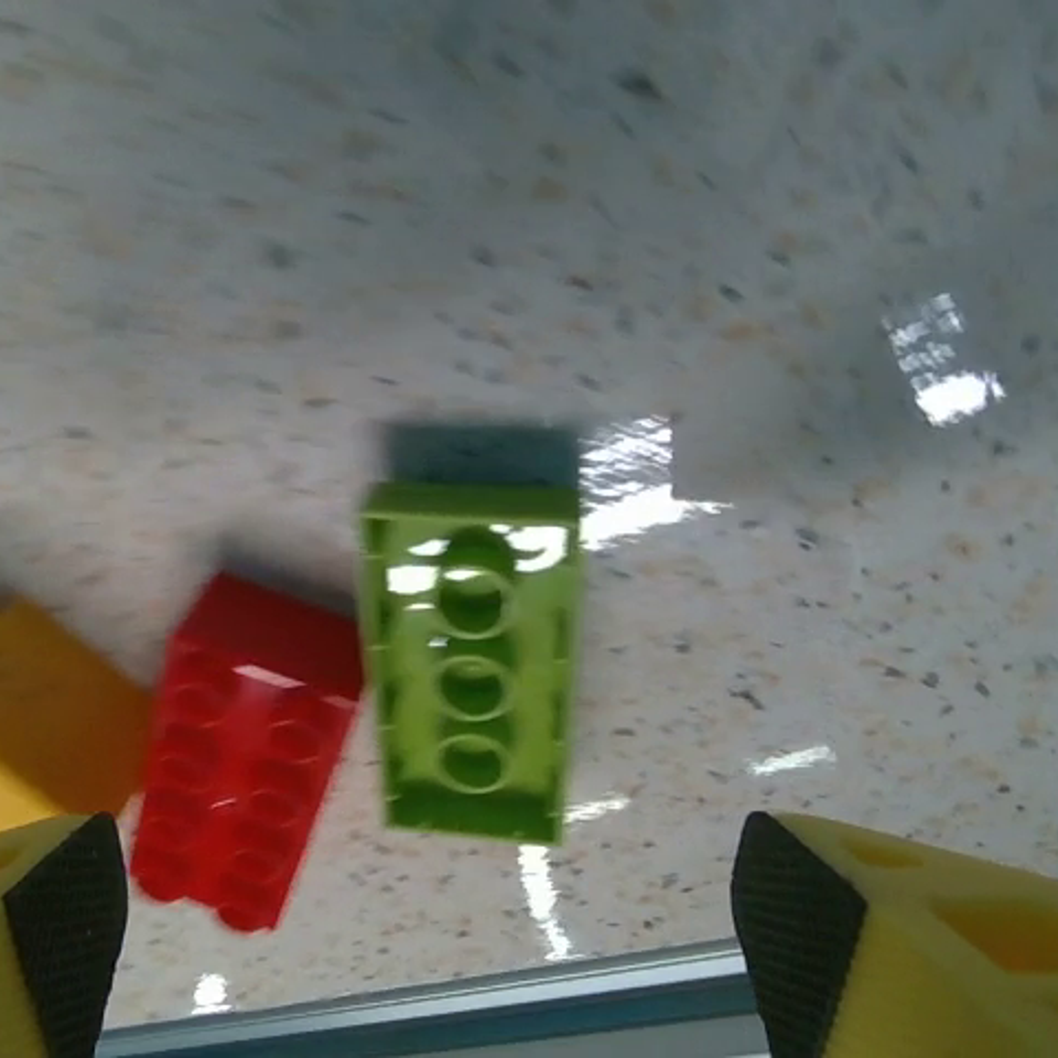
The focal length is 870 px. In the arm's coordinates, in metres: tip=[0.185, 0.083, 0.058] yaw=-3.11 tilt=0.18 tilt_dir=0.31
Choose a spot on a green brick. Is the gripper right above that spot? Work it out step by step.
Green brick: pixel (470, 662)
Going straight down, the gripper lands at: (473, 634)
Error right in the image ≈ 0.000 m
Error up in the image ≈ -0.008 m
Image right, in the arm's axes = (cos(yaw), sin(yaw)) = (cos(-3.11), sin(-3.11)) = (-1.000, -0.032)
Image up, in the arm's axes = (-sin(yaw), cos(yaw)) = (0.032, -1.000)
Move = error right · image right + error up · image up = 0.000 · (-1.000, -0.032) + (-0.008) · (0.032, -1.000) = (0.000, 0.008) m
New position = tip + move = (0.185, 0.083) + (0.000, 0.008) = (0.185, 0.091) m
Length of the move = √(0.000² + 0.008²) = 0.008 m
Lined up (within 0.02 m)? 0.008 < 0.02, so yes
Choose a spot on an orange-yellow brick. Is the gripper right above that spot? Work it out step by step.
Orange-yellow brick: pixel (5, 728)
Going straight down, the gripper lands at: (473, 634)
Error right in the image ≈ -0.076 m
Error up in the image ≈ -0.019 m
Image right, in the arm's axes = (cos(yaw), sin(yaw)) = (cos(-3.11), sin(-3.11)) = (-1.000, -0.032)
Image up, in the arm's axes = (-sin(yaw), cos(yaw)) = (0.032, -1.000)
Move = error right · image right + error up · image up = -0.076 · (-1.000, -0.032) + (-0.019) · (0.032, -1.000) = (0.075, 0.021) m
New position = tip + move = (0.185, 0.083) + (0.075, 0.021) = (0.260, 0.104) m
Length of the move = √(0.075² + 0.021²) = 0.078 m
Lined up (within 0.02 m)? 0.078 ≥ 0.02, so no
